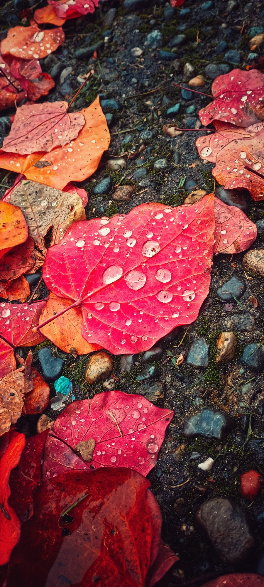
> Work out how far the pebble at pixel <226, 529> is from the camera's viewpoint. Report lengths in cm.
15.2
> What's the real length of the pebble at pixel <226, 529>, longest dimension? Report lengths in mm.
26
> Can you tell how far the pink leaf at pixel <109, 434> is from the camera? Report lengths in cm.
17.4
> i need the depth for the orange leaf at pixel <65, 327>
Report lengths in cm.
19.8
